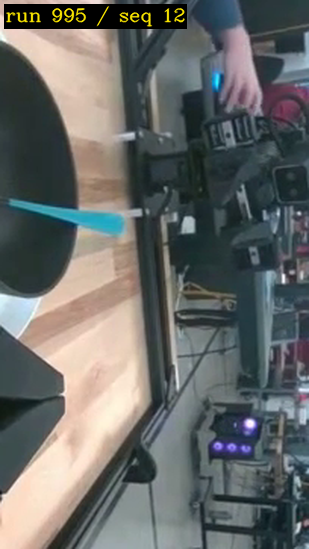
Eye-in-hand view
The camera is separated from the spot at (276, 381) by 485 cm.
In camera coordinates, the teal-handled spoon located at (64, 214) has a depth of 36 cm.
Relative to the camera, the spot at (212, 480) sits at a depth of 426 cm.
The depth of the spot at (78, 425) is 53 cm.
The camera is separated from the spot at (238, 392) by 527 cm.
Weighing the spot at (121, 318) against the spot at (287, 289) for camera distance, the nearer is the spot at (121, 318).
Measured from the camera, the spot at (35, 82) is 34 cm away.
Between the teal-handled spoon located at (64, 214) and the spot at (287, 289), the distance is 122 cm.
